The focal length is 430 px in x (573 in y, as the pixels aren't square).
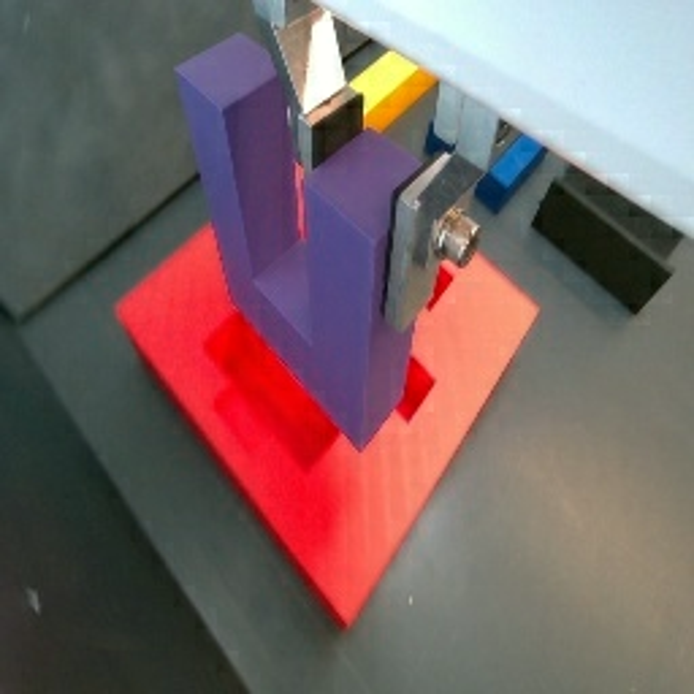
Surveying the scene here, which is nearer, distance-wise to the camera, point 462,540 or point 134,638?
point 134,638

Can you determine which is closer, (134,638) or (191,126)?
(191,126)

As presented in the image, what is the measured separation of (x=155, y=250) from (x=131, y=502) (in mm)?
179

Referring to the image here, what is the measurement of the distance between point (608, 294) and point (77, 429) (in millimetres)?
482

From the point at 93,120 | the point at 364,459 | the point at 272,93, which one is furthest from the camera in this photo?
the point at 93,120

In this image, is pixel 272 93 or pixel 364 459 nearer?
pixel 272 93

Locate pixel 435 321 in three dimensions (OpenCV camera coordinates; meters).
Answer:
(0.073, -0.016, 0.323)

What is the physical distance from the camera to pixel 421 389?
0.33m

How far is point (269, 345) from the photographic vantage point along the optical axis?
0.22 m

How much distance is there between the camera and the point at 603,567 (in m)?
0.31

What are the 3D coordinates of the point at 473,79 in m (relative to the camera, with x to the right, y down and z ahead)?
(0.023, -0.034, 0.071)

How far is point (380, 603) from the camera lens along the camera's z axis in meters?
0.29

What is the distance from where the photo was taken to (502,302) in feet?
1.10

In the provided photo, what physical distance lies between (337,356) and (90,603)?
0.16m

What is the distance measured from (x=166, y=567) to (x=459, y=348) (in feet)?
0.78

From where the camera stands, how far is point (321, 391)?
19.3 cm

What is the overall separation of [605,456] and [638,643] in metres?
0.10

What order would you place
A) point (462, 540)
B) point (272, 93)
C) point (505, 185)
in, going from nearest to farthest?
point (272, 93), point (462, 540), point (505, 185)

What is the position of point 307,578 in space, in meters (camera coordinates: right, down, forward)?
(-0.019, 0.106, 0.262)

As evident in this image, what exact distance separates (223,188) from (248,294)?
4.7cm

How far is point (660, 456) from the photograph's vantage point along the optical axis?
1.149 ft

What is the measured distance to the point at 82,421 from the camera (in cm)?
32.9

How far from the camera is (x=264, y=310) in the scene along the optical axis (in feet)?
0.66
